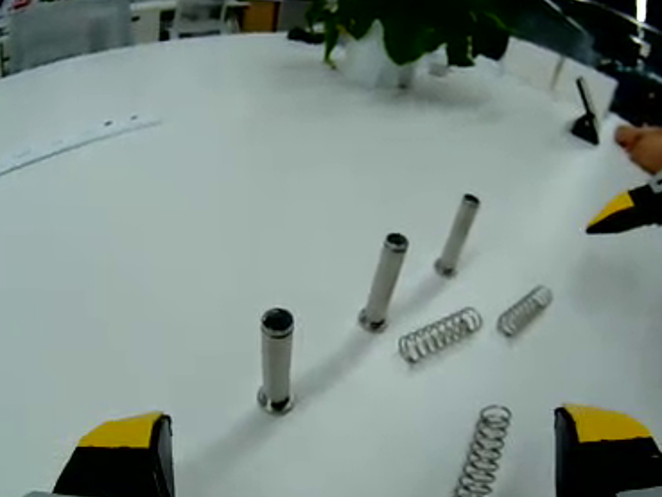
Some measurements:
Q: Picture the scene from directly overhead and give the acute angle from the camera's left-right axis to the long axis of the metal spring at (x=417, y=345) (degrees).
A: 26
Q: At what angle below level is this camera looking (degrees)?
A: 38
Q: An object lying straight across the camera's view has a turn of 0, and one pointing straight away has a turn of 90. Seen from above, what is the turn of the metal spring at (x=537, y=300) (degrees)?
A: 34
